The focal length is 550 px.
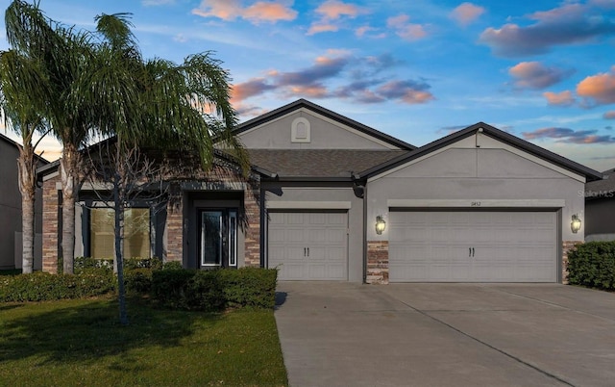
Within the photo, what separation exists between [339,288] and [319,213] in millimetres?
2789

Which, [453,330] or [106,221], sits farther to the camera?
[106,221]

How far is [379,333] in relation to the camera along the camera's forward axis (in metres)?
9.26

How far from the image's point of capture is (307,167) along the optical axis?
1755cm

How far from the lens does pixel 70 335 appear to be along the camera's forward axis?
864cm

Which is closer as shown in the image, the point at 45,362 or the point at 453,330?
the point at 45,362

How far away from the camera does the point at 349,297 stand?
1359cm

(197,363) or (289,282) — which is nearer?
(197,363)

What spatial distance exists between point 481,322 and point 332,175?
766 cm

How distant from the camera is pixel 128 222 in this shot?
56.0ft

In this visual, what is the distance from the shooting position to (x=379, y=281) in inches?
648

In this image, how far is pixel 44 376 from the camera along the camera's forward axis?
6.41 m

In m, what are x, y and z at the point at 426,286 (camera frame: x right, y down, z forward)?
(3.49, 2.73, 16.14)

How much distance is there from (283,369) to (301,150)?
13.3 metres

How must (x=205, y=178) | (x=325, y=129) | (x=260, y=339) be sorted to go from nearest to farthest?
(x=260, y=339)
(x=205, y=178)
(x=325, y=129)

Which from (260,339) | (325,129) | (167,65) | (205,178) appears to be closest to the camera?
(260,339)

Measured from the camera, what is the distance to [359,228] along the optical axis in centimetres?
1722

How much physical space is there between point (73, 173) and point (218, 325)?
264 inches

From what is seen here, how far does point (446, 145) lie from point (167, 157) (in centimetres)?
836

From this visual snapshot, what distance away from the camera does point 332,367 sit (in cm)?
712

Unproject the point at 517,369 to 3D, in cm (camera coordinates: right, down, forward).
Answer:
(271, 226, 707)

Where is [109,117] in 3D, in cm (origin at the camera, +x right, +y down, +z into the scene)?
(-428, -163, 1184)

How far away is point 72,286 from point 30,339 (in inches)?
166
